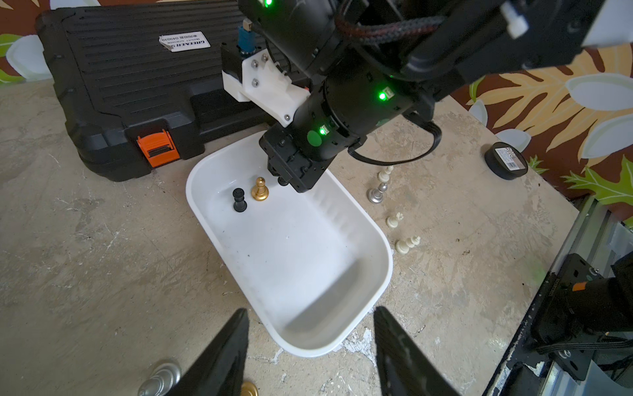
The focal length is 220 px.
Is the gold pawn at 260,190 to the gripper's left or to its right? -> left
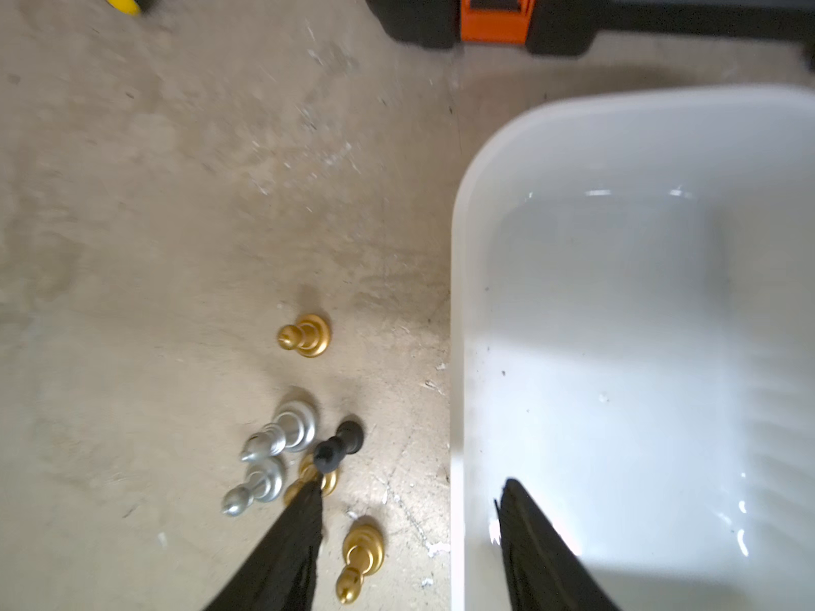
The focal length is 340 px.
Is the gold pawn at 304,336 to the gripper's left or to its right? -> left
